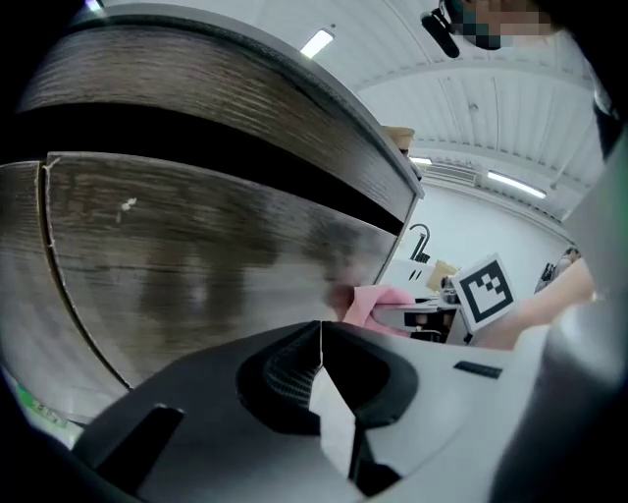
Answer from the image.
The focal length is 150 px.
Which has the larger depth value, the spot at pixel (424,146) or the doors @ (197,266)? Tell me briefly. The spot at pixel (424,146) is the farther one.
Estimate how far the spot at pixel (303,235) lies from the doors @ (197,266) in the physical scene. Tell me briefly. I get 81 mm.
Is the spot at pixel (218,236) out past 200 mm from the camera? Nope
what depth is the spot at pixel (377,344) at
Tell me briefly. Close to 66 mm.
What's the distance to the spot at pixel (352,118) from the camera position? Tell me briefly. Roughly 92 mm from the viewpoint.
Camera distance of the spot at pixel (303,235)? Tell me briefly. Roughly 121 mm from the viewpoint.
